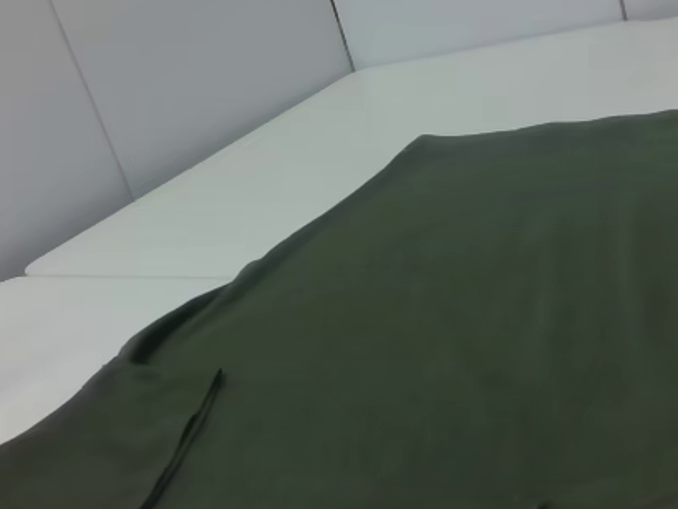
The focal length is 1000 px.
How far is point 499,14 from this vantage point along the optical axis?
3.933 feet

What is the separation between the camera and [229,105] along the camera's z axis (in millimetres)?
1252

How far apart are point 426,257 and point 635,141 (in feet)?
0.631

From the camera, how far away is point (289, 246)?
77.6cm

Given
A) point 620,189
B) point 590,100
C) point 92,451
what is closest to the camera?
point 92,451

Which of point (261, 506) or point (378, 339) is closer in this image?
point (261, 506)

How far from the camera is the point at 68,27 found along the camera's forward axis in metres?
1.092

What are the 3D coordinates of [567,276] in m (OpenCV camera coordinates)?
(0.129, 0.012, 0.572)

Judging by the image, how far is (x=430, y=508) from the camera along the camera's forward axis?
1.364 feet

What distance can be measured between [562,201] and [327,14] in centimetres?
74.8

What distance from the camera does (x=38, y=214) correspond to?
1.080 meters

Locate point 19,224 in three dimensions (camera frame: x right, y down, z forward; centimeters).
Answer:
(-34.1, -3.2, 106.4)

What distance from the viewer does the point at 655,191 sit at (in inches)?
25.30

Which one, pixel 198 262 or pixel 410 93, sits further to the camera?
pixel 410 93

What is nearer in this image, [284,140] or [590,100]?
[590,100]

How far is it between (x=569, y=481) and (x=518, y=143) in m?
0.468

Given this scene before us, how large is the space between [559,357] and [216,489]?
177 millimetres

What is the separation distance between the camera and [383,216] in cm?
77.6

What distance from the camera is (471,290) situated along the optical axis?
1.961 feet

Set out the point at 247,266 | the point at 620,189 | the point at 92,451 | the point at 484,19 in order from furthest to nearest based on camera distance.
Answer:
the point at 484,19
the point at 247,266
the point at 620,189
the point at 92,451

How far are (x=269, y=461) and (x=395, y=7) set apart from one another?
0.908 m

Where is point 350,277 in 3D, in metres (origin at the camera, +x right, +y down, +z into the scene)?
(0.008, 0.016, 0.678)

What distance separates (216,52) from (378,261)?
0.625 meters
